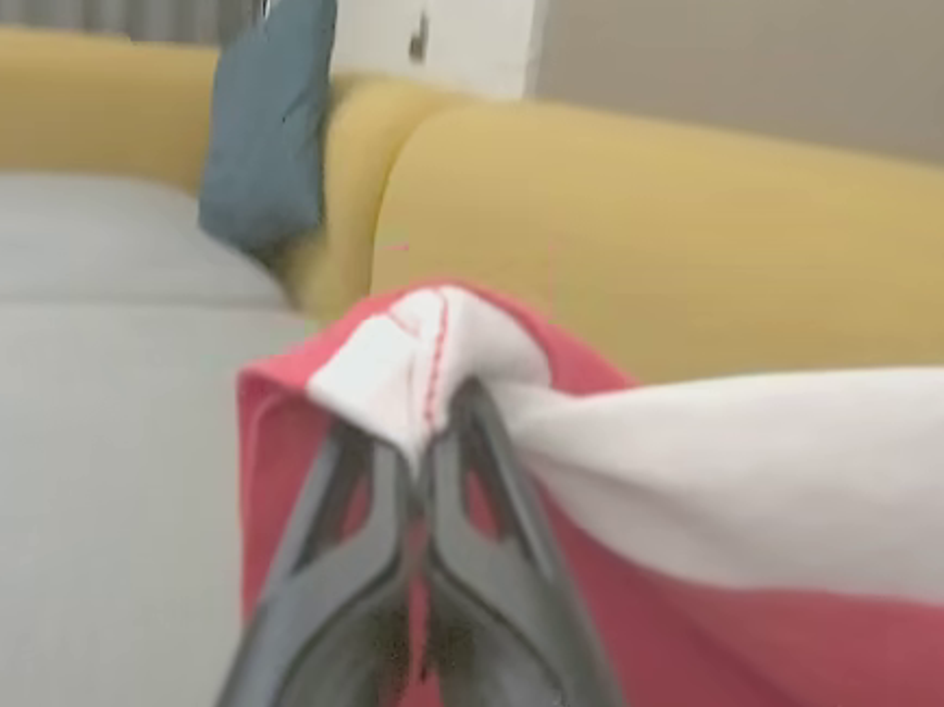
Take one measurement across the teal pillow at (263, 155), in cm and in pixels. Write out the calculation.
Physical size ≈ 42.1 cm
Edge pixels: (257, 251), (274, 0)
Size in pixels = sqrt((274 - 257)^2 + (251 - 0)^2) = 252 px
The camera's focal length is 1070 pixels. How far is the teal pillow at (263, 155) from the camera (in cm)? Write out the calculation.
Distance = focal length * physical size / size in pixels = 1070 * 42.1 / 252 = 178.8 cm
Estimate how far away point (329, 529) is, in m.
0.087
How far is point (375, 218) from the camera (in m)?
1.518
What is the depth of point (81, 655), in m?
0.597
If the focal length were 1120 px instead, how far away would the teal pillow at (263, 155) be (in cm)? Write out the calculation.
Distance = focal length * physical size / size in pixels = 1120 * 42.1 / 252 = 187.1 cm
